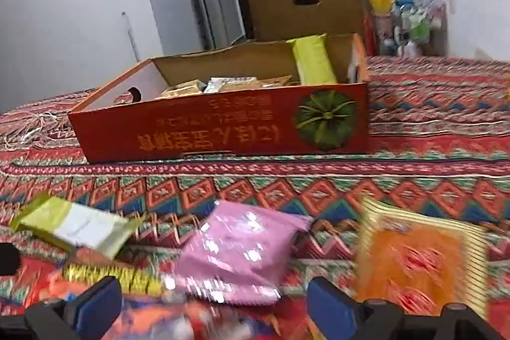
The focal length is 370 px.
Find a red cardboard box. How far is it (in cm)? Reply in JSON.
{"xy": [225, 125], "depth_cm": 35.2}
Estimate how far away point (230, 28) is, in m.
4.293
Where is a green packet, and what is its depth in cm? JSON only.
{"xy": [76, 225], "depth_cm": 29.0}
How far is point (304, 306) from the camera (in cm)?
20.4
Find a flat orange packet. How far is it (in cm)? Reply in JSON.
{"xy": [419, 259], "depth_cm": 19.2}
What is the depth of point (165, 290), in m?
0.190
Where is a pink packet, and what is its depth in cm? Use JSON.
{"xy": [240, 254], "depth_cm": 22.3}
